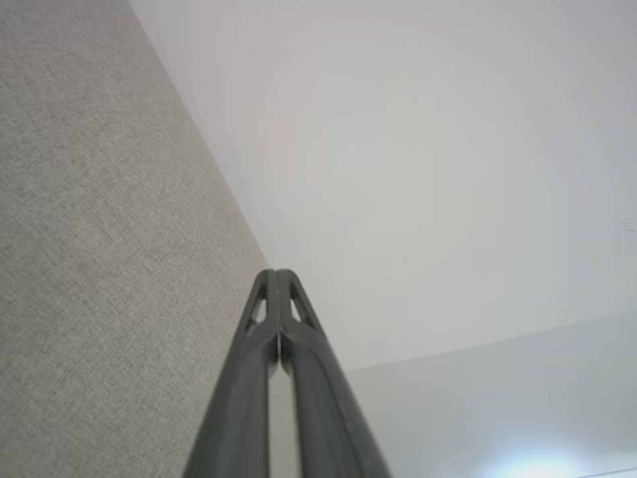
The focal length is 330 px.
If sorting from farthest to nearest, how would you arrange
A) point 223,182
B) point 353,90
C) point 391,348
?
point 391,348
point 353,90
point 223,182

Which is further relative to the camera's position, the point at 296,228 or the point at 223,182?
the point at 296,228

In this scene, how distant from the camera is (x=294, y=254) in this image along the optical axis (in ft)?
2.312

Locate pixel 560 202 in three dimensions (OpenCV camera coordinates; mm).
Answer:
(400, -63, 585)

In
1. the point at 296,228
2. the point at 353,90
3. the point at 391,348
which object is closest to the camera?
the point at 353,90

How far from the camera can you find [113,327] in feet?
0.573

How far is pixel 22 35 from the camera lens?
0.167 meters

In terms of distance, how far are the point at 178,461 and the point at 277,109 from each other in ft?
1.608

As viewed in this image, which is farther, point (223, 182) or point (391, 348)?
point (391, 348)

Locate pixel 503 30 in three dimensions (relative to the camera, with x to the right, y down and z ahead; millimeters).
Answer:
(243, -276, 444)

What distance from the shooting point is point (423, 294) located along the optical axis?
74.3 cm

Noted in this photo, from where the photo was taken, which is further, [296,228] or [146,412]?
[296,228]

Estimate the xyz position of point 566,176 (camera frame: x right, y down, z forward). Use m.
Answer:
(0.392, -0.101, 0.557)

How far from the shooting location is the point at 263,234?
0.676m

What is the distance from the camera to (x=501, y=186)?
0.580 meters

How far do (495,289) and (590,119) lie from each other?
1.131 feet

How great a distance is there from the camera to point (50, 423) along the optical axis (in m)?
0.133

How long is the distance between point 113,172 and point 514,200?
608 millimetres

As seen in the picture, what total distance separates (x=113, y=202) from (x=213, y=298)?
0.119 meters

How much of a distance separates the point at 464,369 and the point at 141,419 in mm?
785

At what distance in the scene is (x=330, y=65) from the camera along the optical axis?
0.496 m

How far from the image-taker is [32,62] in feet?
0.555

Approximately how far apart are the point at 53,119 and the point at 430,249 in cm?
63.1
